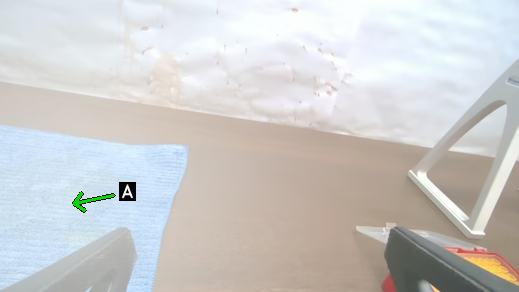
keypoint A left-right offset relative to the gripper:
Left by 22.1 centimetres
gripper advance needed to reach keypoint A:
15.9 centimetres
